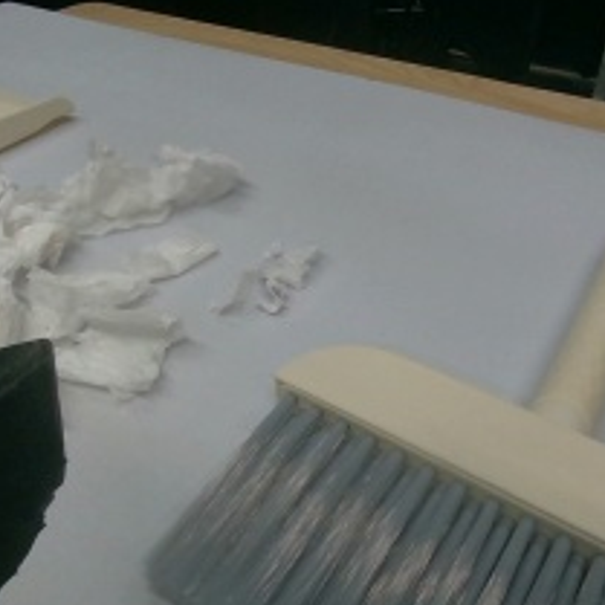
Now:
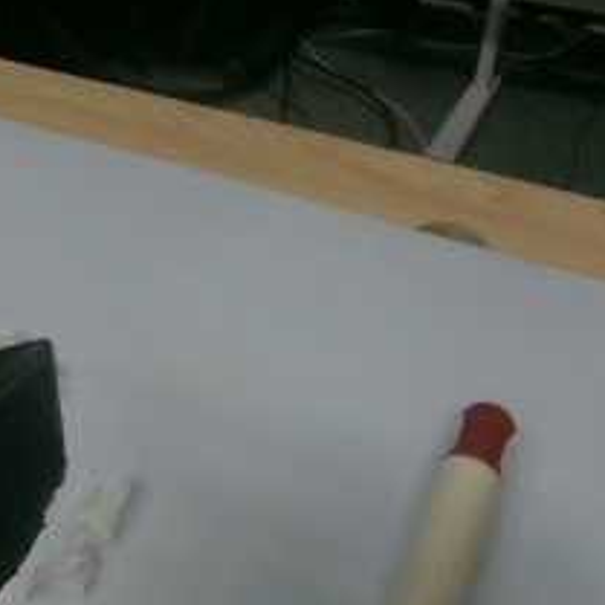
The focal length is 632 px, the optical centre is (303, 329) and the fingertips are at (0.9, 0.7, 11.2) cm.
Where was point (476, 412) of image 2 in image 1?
out of view
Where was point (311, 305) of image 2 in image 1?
[473, 160]
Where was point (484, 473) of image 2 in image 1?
out of view
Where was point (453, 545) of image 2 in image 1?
out of view
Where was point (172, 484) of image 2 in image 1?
[351, 256]
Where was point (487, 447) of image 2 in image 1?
out of view
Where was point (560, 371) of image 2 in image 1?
out of view
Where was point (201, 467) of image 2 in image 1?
[377, 248]
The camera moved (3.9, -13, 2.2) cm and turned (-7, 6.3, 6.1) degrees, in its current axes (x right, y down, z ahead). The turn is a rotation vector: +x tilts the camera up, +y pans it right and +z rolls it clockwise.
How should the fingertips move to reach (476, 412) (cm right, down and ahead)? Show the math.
Match in image 1: out of view, so can't triangulate
Estimated depth ≈ 25.2 cm
Right of the camera = (x - centre x) * depth / focal length = (476 - 303) * 25.2 / 632 = 6.9 cm
Down from the camera = (y - centre y) * depth / focal length = (412 - 329) * 25.2 / 632 = 3.3 cm
Offset = (right, down, depth) - fingertips = (6.9, 3.3, 25.2) - (0.9, 0.7, 11.2) = (6.0, 2.6, 14.0) cm
Is that point where the fingertips would close? no
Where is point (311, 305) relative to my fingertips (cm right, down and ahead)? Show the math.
Match in image 1: (473, 160)
Lens distortion: small
Without the rotation = (473, 160) rotated by (7, -6.3, -6.1) degrees = (383, 65)
Disparity in y = 65 - 305 = -240 px
Pixels from centre = 65 - 329 = -264 px
Depth = (focal length * move down - pixels from centre * move ahead) / disparity = (632 * (-13) - (-264) * 2.2) / (-240) = (-8216 - (-580.8)) / (-240) = -7635.2 / (-240) = 31.8 cm
Right of the camera = (x - centre x) * depth / focal length = (311 - 303) * 31.8 / 632 = 0.4 cm
Down from the camera = (y - centre y) * depth / focal length = (305 - 329) * 31.8 / 632 = -1.2 cm
Offset = (right, down, depth) - fingertips = (0.4, -1.2, 31.8) - (0.9, 0.7, 11.2) = (-0.5, -1.9, 20.6) cm
Is that point where the fingertips would close? no
